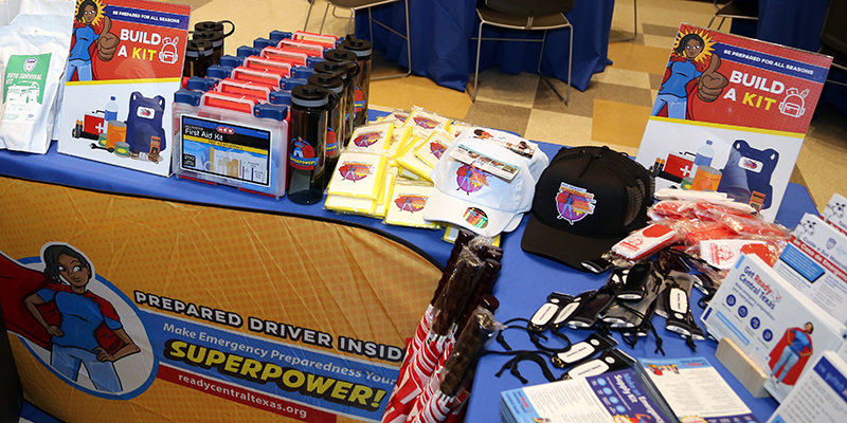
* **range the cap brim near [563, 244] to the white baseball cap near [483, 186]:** 0.17 m
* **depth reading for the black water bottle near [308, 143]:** 1.31 m
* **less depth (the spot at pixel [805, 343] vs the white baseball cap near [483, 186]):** The spot at pixel [805, 343]
